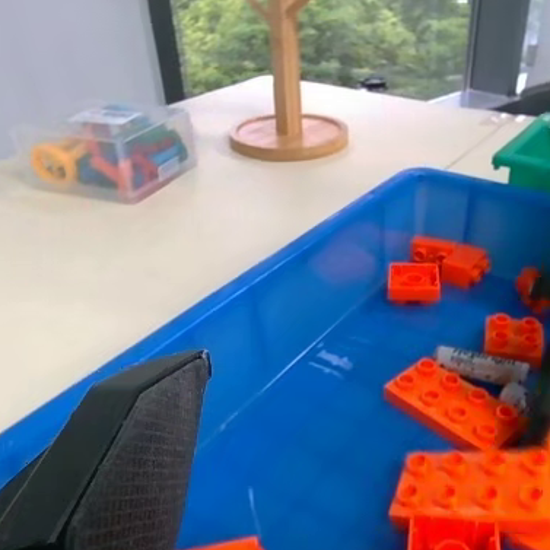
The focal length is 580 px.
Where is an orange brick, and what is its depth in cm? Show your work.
Pixel: (428, 393)
Opposite edges: (399, 374), (509, 441)
Apparent span = √((509 − 399)² + (441 − 374)²) = 129 px
Real span ≈ 6.1 cm
Depth = focal length × real span / apparent span = 580 × 6.1 / 129 = 27.4 cm
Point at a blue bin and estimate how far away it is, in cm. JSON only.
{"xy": [304, 447], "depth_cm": 25.3}
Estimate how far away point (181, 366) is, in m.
0.090
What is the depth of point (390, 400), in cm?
27.3
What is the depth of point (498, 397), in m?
0.277
